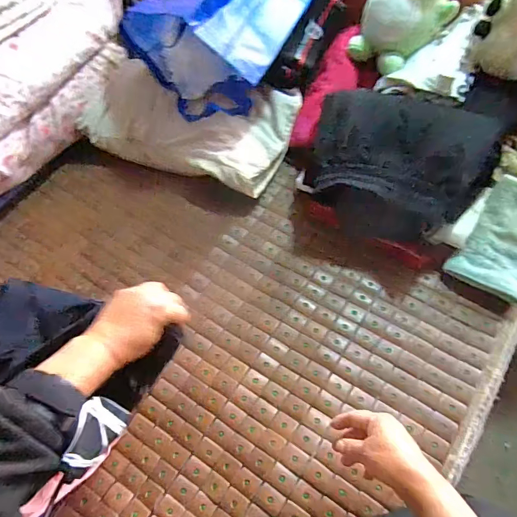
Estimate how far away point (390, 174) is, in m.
0.579
